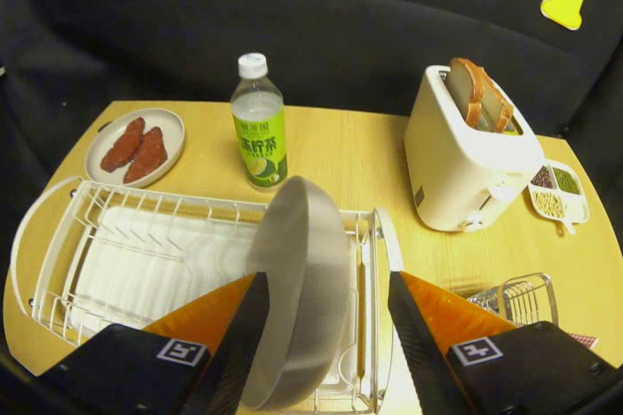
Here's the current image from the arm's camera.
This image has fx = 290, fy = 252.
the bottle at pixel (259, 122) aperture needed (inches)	2.1
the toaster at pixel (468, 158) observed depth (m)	0.260
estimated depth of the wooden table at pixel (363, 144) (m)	0.451
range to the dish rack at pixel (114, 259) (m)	0.266
